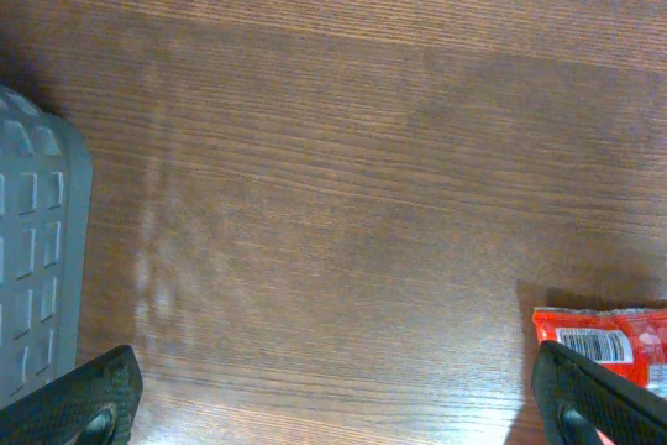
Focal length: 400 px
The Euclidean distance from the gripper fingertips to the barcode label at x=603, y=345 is 23.8 centimeters.
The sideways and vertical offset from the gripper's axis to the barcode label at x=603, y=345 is 17.0 centimeters to the right and 11.1 centimeters down.
